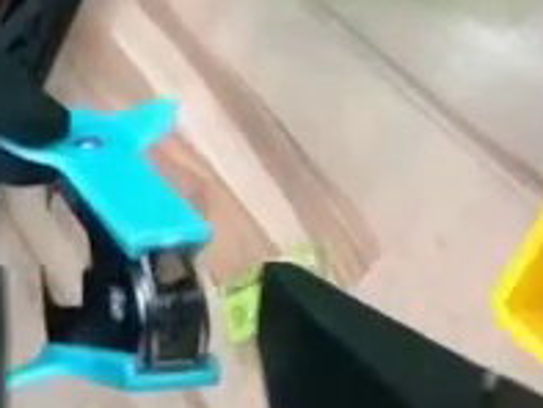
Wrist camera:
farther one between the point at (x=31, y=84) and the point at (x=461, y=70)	The point at (x=461, y=70).
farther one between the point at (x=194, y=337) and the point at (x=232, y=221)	The point at (x=232, y=221).
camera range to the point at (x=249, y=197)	440 millimeters.
